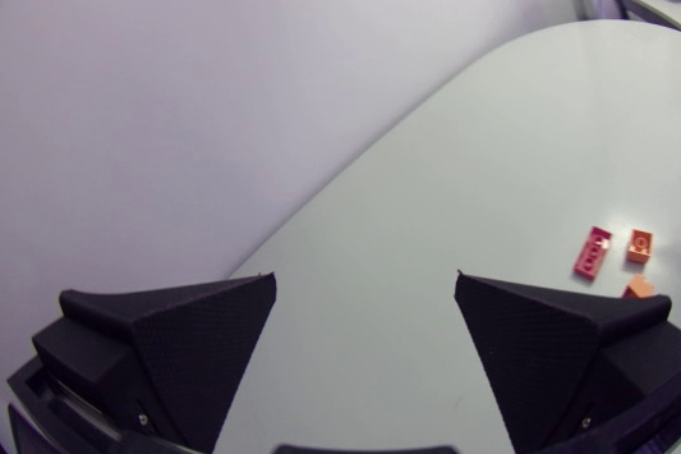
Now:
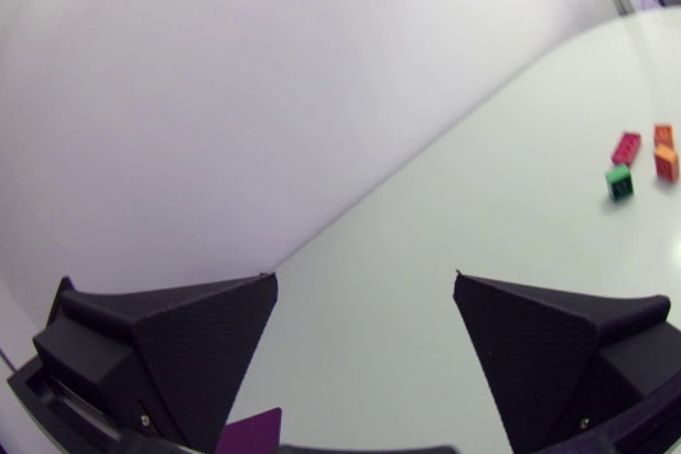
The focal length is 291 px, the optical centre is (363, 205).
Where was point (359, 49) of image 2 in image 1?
[252, 61]
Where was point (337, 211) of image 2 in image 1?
[242, 254]
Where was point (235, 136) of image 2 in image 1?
[116, 186]
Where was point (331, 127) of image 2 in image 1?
[222, 163]
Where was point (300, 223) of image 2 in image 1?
[204, 270]
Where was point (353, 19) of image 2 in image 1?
[245, 21]
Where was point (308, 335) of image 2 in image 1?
[243, 425]
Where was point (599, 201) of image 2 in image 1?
hidden
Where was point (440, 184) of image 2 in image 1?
[356, 245]
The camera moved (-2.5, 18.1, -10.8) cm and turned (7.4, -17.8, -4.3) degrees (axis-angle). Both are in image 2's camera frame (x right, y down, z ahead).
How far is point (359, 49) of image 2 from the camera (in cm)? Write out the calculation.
Match in image 1: (252, 61)
Lens distortion: too large to triangulate
Estimated depth ≈ 69.2 cm
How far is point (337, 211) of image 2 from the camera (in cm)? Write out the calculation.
Match in image 1: (242, 254)
Lens distortion: too large to triangulate
Estimated depth ≈ 83.3 cm
